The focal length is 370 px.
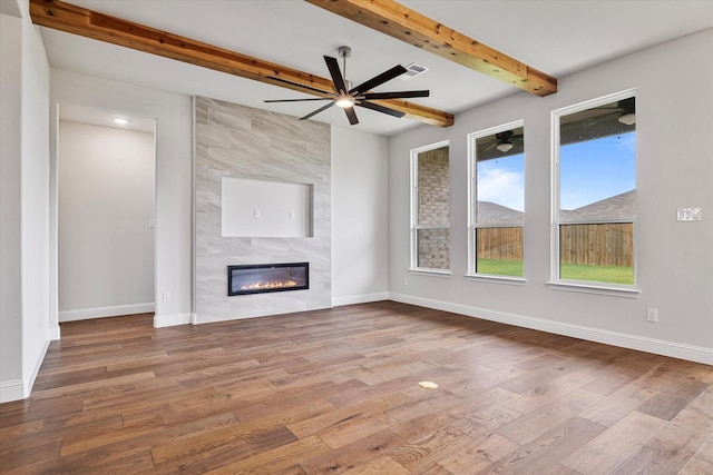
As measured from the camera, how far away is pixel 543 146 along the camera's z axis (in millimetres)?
4484

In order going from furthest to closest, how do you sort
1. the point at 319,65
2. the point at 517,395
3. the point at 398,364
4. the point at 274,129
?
the point at 274,129, the point at 319,65, the point at 398,364, the point at 517,395

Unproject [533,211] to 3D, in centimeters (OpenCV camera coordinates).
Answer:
(218, -32, 460)

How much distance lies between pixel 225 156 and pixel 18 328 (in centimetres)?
316

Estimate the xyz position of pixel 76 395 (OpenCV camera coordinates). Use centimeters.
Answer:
(-199, 113, 265)

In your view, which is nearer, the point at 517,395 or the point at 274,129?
the point at 517,395

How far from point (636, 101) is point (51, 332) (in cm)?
657

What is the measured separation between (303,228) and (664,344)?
4604 millimetres

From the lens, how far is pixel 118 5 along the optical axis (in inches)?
116

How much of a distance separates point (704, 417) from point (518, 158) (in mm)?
3408

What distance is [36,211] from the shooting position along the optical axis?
3199 millimetres

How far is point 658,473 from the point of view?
5.79 ft

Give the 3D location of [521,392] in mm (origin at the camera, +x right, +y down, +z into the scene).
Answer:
(1195, 1119, 2689)

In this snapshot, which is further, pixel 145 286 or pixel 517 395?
pixel 145 286

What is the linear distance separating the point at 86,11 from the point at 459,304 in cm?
531

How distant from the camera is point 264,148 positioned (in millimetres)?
5445

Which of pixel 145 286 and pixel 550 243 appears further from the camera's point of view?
pixel 145 286

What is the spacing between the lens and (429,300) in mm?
6020

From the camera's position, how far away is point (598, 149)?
4.09 m

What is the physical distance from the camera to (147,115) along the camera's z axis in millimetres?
4684

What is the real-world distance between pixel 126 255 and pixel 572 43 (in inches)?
243

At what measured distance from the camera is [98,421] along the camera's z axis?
7.46ft

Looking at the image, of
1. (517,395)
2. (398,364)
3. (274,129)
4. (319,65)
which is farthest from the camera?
(274,129)
